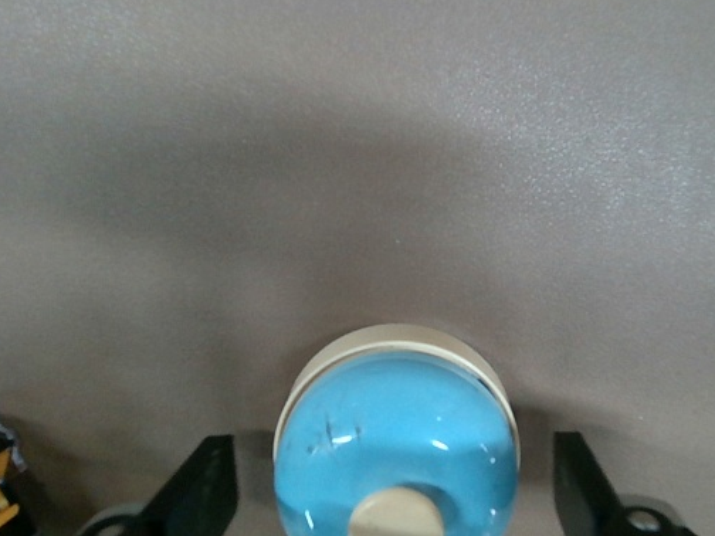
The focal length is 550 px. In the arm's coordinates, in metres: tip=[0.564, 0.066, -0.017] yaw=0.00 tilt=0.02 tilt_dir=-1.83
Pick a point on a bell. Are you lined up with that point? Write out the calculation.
Bell: at (396, 470)
Spot straight below the gripper: (393, 444)
Offset right in the image ≈ 0.004 m
Offset up in the image ≈ 0.019 m, after correcting for the viewing angle (in raw pixels, the point is below the landing spot)
Image right, in the arm's axes = (cos(yaw), sin(yaw)) = (cos(0.00), sin(0.00)) = (1.000, 0.000)
Image up, in the arm's axes = (-sin(yaw), cos(yaw)) = (0.000, 1.000)
Move = offset right * image right + offset up * image up = 0.004 * (1.000, 0.000) + 0.019 * (0.000, 1.000) = (0.004, 0.019) m
Target = tip + move = (0.564, 0.066) + (0.004, 0.019) = (0.568, 0.085) m
Distance to move = sqrt(0.004^2 + 0.019^2) = 0.019 m
Lined up (within 0.02 m)? 0.019 < 0.02, so yes
